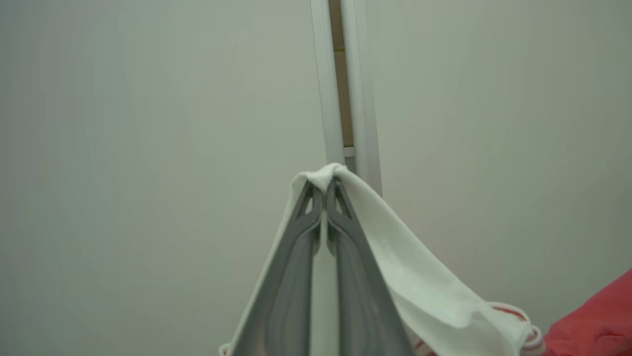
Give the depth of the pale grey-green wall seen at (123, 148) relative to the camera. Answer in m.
0.315

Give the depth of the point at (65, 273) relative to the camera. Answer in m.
0.315

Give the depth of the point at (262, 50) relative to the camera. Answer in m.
0.336

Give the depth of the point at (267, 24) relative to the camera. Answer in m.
0.334

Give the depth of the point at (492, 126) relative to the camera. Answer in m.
0.439

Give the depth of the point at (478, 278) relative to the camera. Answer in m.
0.421

